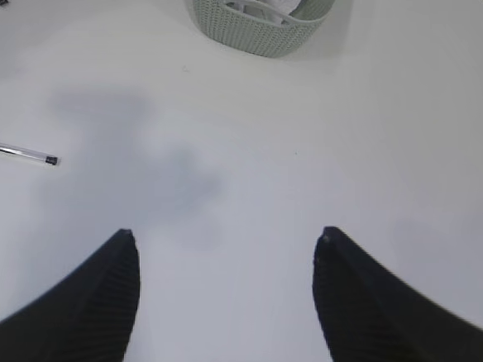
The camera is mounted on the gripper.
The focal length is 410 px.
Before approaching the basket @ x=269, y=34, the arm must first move 0.053 m to the right and 0.013 m up.
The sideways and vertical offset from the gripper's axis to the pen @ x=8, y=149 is 0.205 m to the left and 0.086 m down.
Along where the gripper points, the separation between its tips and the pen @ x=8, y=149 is 0.270 m.
